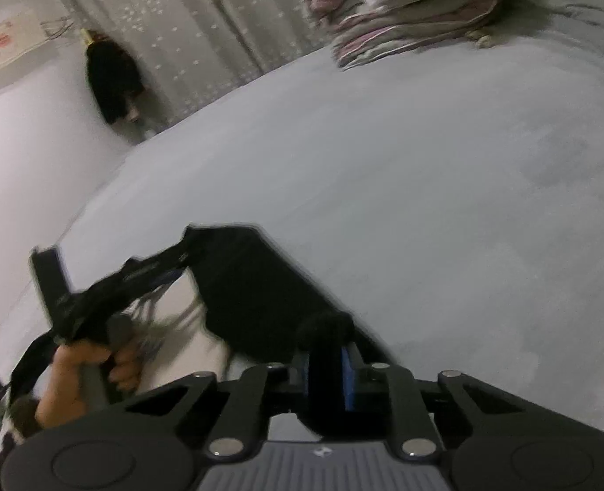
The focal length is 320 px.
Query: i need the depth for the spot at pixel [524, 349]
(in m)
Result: 0.142 m
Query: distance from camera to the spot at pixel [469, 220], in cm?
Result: 22.7 cm
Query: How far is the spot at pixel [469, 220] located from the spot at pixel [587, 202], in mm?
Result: 99 mm
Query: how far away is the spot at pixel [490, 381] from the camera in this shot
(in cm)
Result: 14.2 cm
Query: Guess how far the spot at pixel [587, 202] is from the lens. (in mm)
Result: 172 mm
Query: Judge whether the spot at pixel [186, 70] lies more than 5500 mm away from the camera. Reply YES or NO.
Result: NO
